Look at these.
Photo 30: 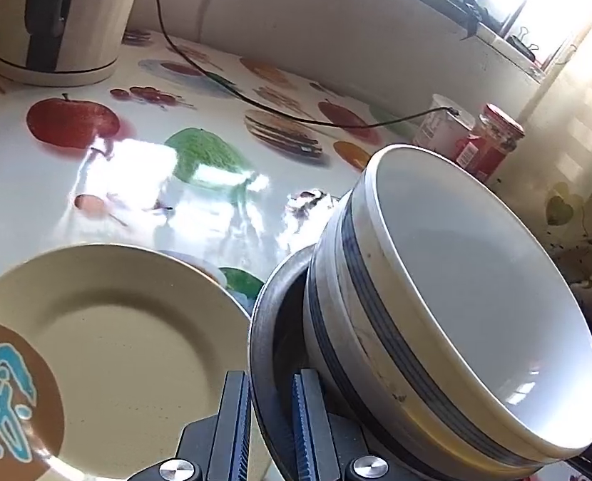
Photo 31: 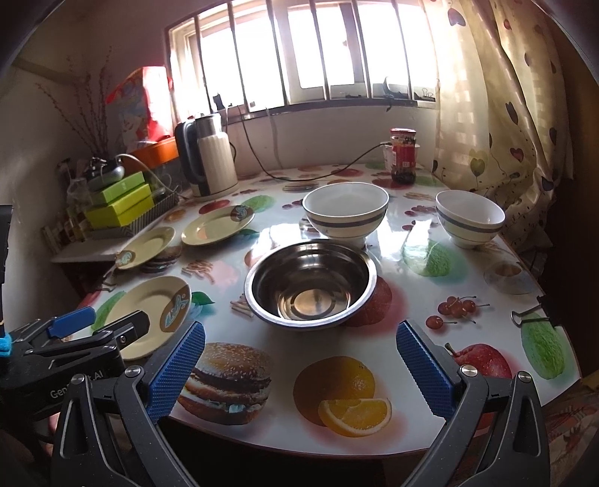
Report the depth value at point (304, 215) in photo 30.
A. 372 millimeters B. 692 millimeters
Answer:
A. 372 millimeters
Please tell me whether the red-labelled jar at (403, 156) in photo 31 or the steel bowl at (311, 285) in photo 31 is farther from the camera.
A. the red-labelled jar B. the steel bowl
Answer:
A. the red-labelled jar
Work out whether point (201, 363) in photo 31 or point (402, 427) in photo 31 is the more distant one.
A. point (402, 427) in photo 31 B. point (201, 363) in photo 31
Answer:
B. point (201, 363) in photo 31
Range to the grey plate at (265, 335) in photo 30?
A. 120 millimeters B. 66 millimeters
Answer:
A. 120 millimeters
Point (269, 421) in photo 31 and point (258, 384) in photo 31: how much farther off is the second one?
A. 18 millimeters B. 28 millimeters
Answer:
B. 28 millimeters
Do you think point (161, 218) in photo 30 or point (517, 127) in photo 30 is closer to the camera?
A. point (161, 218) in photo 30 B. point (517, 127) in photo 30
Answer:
A. point (161, 218) in photo 30
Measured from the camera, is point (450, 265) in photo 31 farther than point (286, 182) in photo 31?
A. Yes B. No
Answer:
B. No
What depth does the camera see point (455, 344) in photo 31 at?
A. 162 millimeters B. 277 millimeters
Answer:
A. 162 millimeters
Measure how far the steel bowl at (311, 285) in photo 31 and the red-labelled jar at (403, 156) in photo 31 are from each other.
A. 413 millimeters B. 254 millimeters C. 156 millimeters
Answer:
A. 413 millimeters
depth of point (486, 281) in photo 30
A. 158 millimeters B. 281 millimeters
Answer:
A. 158 millimeters
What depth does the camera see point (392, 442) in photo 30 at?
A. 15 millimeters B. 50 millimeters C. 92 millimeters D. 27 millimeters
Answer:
C. 92 millimeters
